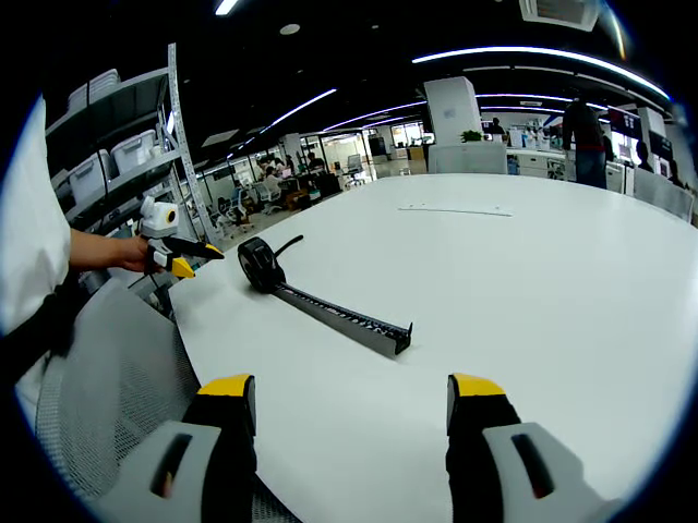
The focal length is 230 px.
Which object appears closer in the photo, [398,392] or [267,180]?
[398,392]

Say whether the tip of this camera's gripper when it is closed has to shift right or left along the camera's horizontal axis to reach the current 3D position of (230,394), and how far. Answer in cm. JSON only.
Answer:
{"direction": "left", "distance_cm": 7.9}

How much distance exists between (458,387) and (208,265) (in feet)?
2.30

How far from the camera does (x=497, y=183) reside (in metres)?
0.68

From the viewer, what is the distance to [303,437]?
5.59 inches

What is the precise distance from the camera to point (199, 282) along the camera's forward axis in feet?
1.63

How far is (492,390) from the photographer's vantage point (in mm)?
106

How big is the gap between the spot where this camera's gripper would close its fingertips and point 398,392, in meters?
0.06

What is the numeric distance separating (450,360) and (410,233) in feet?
0.98

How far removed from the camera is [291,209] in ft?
15.62

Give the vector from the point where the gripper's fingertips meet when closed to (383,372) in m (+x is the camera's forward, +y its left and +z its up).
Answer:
(0.061, -0.022, -0.028)

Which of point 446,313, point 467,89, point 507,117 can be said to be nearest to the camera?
point 446,313

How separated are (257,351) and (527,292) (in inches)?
12.87

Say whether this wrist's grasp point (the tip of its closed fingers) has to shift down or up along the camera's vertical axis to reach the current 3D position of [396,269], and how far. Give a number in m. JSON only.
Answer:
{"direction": "up", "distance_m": 0.061}

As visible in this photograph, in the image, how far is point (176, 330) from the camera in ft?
1.10

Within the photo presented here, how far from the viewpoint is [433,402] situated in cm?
14.8

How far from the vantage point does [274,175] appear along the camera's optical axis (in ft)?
16.60

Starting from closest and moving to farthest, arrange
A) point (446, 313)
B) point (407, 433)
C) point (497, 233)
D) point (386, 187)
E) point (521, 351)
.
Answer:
1. point (407, 433)
2. point (521, 351)
3. point (446, 313)
4. point (497, 233)
5. point (386, 187)

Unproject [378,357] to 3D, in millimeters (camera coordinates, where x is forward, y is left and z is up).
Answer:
(202, -24, -82)

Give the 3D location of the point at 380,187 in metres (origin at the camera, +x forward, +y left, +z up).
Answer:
(0.959, -0.118, 0.356)

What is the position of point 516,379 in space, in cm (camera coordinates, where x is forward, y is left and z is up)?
(13.7, -13.3, -9.0)

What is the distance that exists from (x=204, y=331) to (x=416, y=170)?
5.83m

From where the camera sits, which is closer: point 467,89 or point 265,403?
point 265,403

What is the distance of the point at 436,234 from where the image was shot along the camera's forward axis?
1.335 ft

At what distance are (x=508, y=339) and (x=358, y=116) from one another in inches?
248.12

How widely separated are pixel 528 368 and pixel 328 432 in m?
0.17

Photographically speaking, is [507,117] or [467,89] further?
[507,117]
